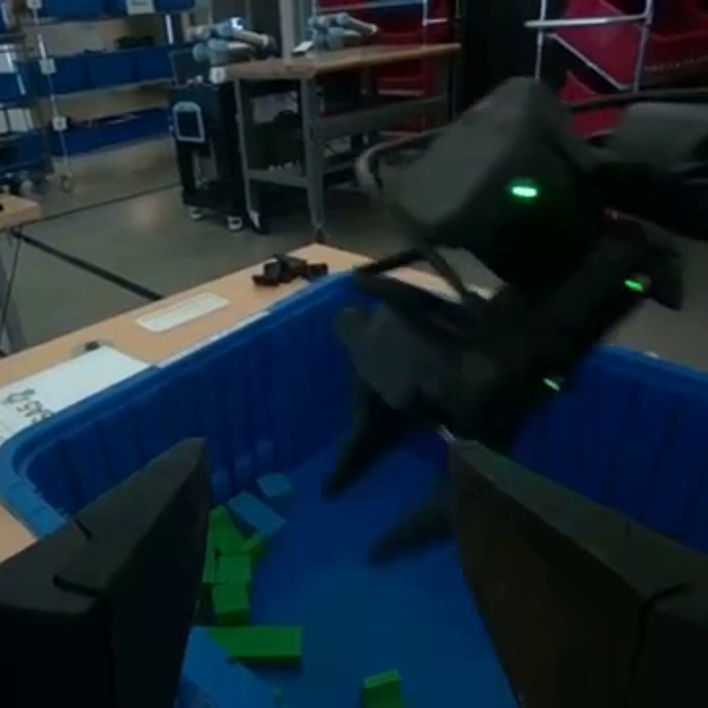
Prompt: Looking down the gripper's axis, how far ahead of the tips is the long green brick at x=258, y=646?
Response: Roughly 28.7 centimetres ahead of the tips.

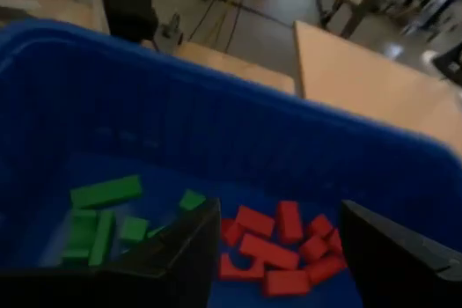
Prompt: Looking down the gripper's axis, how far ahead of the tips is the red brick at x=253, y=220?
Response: Roughly 28.9 centimetres ahead of the tips.

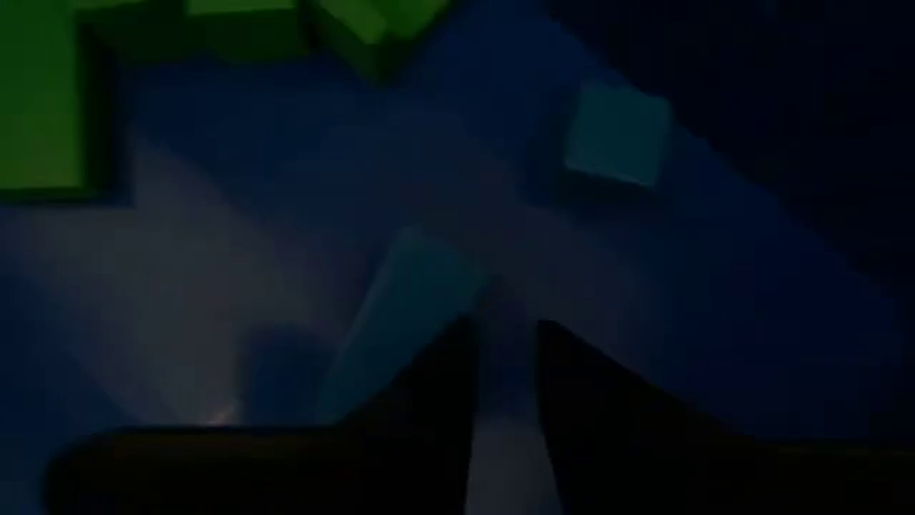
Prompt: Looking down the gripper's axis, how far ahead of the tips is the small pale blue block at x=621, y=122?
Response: Roughly 2.5 centimetres ahead of the tips.

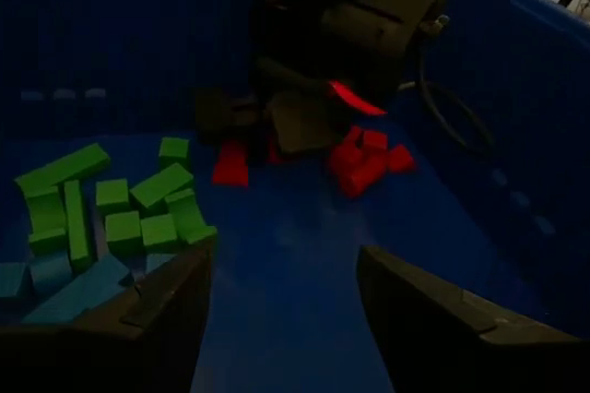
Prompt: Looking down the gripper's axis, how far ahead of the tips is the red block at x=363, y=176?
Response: Roughly 29.0 centimetres ahead of the tips.

